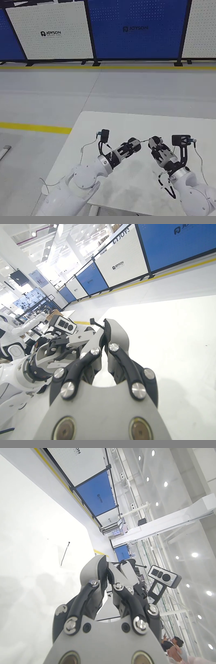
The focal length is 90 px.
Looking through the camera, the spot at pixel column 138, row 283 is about 2.3 m away.
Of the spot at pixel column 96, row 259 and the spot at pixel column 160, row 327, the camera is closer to the spot at pixel column 160, row 327.
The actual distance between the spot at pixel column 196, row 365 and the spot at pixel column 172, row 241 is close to 2.3 m.
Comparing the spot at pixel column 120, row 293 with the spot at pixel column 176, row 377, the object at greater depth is the spot at pixel column 120, row 293.
